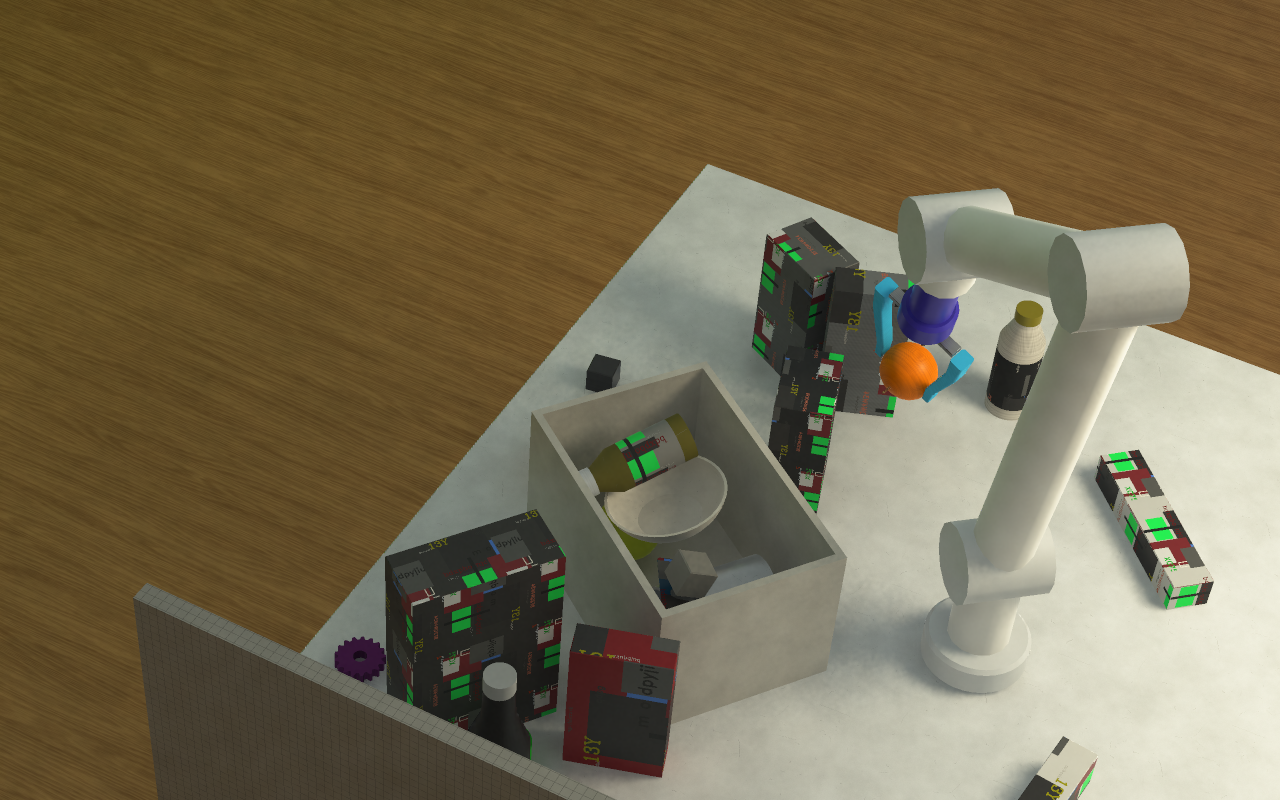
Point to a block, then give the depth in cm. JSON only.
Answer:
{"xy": [691, 574], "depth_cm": 230.4}

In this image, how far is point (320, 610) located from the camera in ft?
11.169

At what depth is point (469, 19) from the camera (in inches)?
176.41

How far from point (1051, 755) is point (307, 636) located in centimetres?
138.0

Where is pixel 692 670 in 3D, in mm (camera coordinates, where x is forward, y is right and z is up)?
(2303, 51, -262)

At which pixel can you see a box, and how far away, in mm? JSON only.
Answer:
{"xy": [805, 417], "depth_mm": 2455}

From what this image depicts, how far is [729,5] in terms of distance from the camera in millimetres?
4570

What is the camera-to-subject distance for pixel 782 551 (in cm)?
241.2

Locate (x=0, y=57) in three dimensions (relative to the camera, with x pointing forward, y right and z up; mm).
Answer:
(4301, -1158, 620)

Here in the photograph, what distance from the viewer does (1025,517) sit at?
2222 mm

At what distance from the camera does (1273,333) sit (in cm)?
397.7

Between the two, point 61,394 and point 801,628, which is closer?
point 801,628

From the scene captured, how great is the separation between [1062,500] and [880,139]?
1783 mm

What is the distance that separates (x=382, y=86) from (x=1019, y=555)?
2312 mm

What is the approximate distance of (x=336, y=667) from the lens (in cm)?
237.2

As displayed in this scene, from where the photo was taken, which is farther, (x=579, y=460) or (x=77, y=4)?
(x=77, y=4)

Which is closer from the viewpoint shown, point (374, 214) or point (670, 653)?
point (670, 653)

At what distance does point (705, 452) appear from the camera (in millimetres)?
2529

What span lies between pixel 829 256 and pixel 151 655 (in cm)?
91.7
